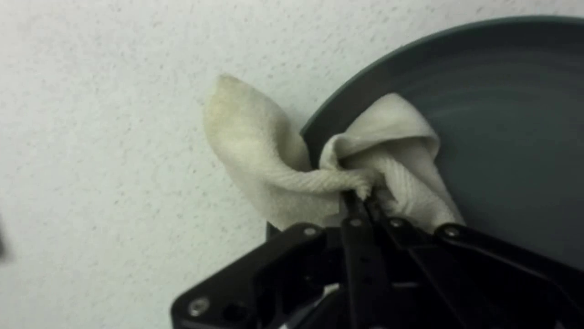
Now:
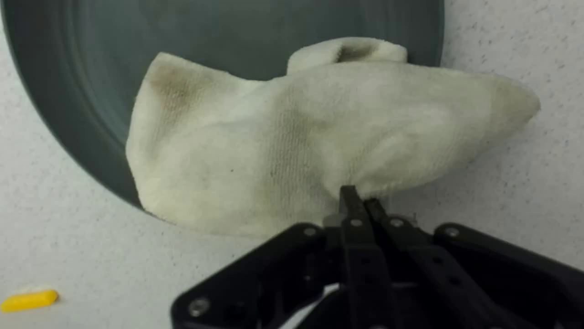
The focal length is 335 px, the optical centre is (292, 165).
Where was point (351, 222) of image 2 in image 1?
on the gripper
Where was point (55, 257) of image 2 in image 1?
out of view
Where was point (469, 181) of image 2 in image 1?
out of view
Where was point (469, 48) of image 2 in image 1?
out of view
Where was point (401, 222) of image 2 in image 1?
on the gripper
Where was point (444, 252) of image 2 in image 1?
on the gripper
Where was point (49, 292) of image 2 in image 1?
out of view
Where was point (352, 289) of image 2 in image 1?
on the gripper
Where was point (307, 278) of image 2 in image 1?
on the gripper
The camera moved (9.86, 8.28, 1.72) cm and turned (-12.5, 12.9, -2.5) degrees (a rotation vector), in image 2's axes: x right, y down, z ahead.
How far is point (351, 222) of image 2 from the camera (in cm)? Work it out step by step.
In image 1: it moves with the camera, so can't triangulate
Depth by eye ≈ 12.9 cm
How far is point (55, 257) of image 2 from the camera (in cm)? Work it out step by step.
In image 1: out of view, so can't triangulate
Depth by eye ≈ 31.2 cm
